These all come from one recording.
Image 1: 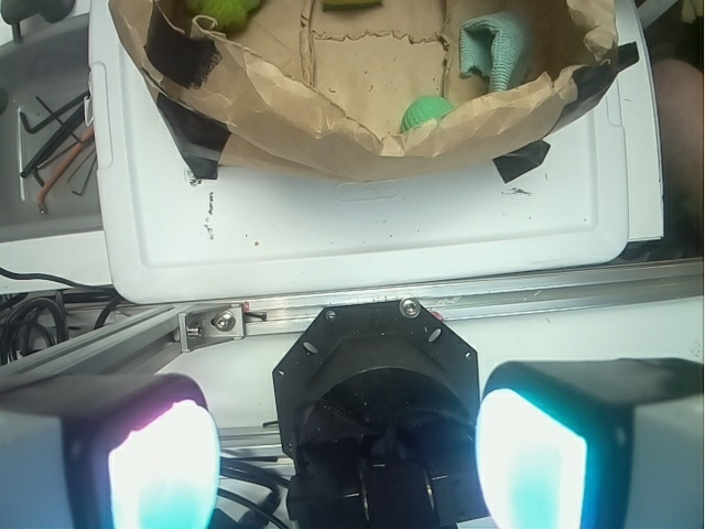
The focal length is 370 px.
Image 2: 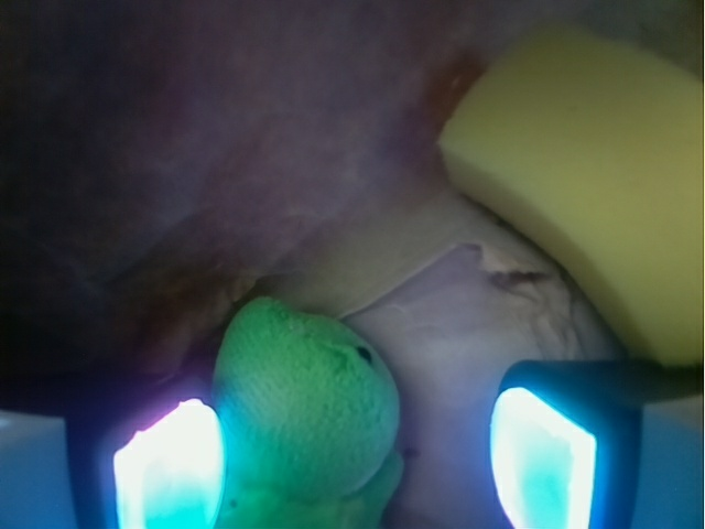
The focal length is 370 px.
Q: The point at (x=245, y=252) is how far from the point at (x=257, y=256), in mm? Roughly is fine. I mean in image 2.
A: 3 mm
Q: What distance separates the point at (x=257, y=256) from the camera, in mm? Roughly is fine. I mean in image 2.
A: 98 mm
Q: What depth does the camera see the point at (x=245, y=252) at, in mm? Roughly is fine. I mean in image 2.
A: 98 mm
